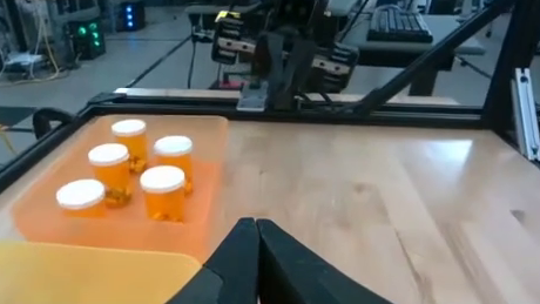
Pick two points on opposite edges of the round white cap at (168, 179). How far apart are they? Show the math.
True span ≈ 4.5 cm
Edge pixels: (140, 179), (184, 179)
Span in the image = 184 - 140 = 44 px
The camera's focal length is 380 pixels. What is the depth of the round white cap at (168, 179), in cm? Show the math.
Distance from the camera = focal length × true span / span in the image = 380 × 4.5 / 44 = 38.9 cm
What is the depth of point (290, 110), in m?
0.68
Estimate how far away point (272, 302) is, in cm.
8.3
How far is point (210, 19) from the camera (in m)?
1.10
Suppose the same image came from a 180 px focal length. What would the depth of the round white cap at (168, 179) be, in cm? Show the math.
Distance from the camera = focal length × true span / span in the image = 180 × 4.5 / 44 = 18.4 cm
